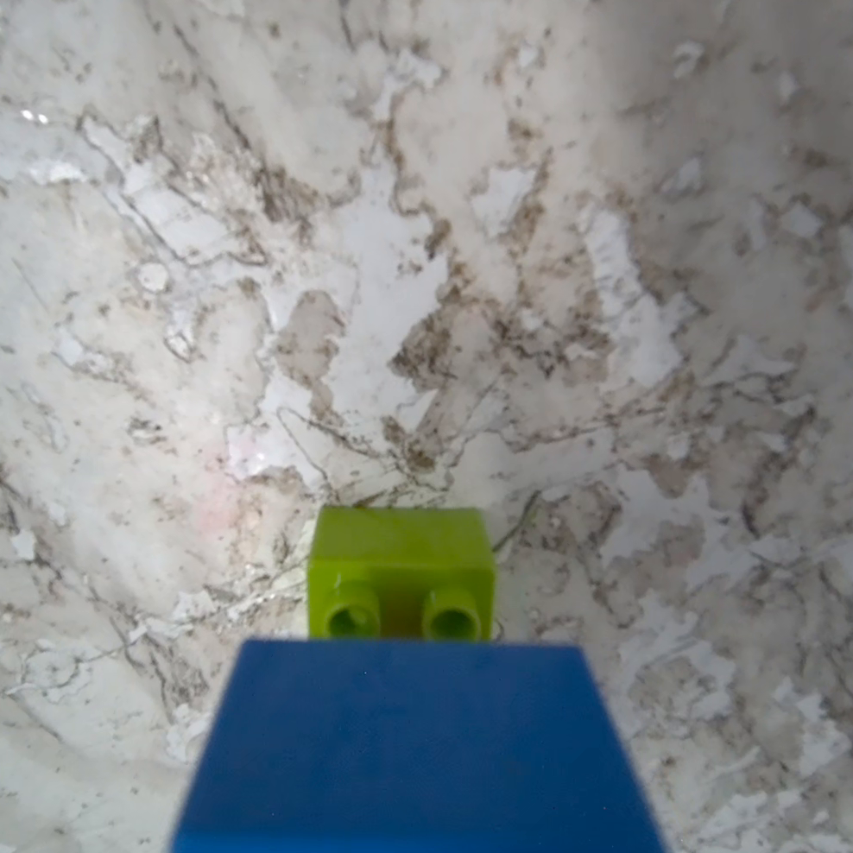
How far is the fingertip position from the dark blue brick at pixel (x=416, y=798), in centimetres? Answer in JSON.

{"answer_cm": 4.1}

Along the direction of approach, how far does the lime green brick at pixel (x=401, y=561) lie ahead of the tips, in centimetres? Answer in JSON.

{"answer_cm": 1.4}

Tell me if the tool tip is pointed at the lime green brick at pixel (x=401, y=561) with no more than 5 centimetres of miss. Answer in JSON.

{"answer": true}

